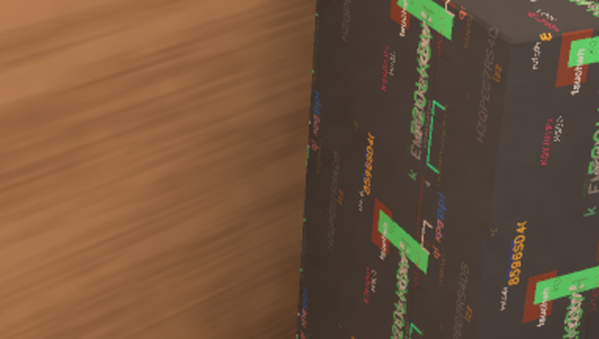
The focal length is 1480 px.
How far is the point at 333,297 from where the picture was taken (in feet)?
1.320

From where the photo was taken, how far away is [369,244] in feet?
1.241

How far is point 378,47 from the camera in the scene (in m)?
0.356

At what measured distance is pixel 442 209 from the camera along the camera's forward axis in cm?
34.3

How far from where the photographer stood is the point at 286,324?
0.423 metres

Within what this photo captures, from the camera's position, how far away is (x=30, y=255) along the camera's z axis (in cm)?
34.2
